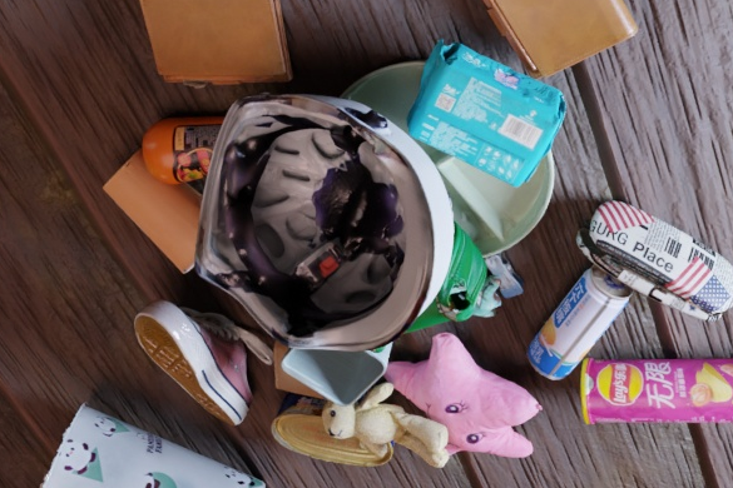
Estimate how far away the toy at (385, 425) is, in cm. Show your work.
Opposite edges: (324, 407), (449, 456)
Actual size across the view ≈ 15.0 cm
Size in the image = √((449 − 324)² + (456 − 407)²) = 134 px
Focal length ≈ 1150 px
Depth = focal length × actual size / size in the image = 1150 × 15.0 / 134 = 128.7 cm
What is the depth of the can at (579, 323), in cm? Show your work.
Opposite edges: (613, 279), (539, 373)
Actual size across the view ≈ 12.4 cm
Size in the image = √((613 − 539)² + (373 − 279)²) = 120 px
Depth = focal length × actual size / size in the image = 1150 × 12.4 / 120 = 118.8 cm
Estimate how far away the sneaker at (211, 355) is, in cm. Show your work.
Opposite edges: (133, 322), (251, 389)
Actual size across the view ≈ 15.4 cm
Size in the image = √((251 − 133)² + (389 − 322)²) = 136 px
Depth = focal length × actual size / size in the image = 1150 × 15.4 / 136 = 130.2 cm
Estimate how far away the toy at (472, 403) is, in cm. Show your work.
Opposite edges: (429, 352), (532, 454)
Actual size across the view ≈ 16.0 cm
Size in the image = √((532 − 429)² + (454 − 352)²) = 145 px
Depth = focal length × actual size / size in the image = 1150 × 16.0 / 145 = 126.9 cm
